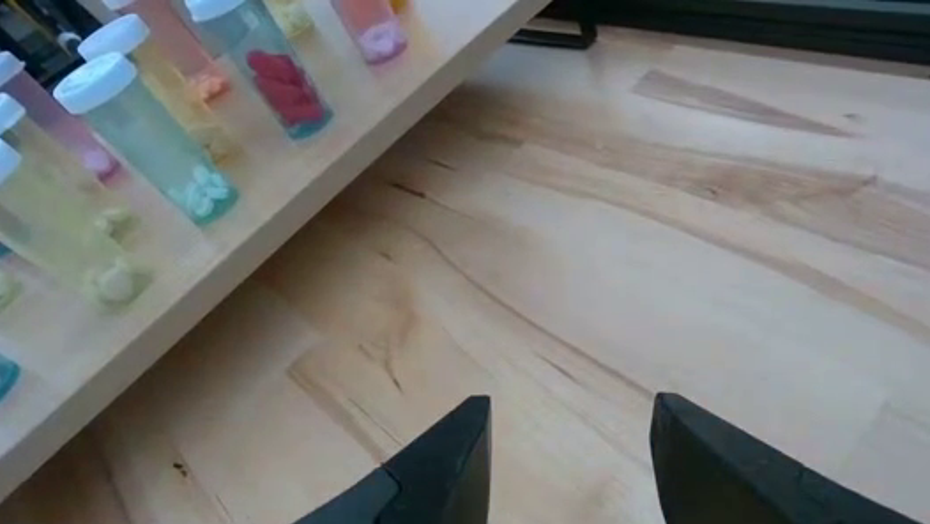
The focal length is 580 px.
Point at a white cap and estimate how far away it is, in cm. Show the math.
Position in the image: (101, 78)
Edges: (62, 105), (128, 61)
Apparent size = sqrt((128 - 62)^2 + (105 - 61)^2) = 79 px
Real size ≈ 2.6 cm
Depth = focal length * real size / apparent size = 580 * 2.6 / 79 = 19.1 cm
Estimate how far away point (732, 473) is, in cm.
7.2
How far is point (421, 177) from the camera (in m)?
0.287
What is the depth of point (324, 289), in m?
0.258
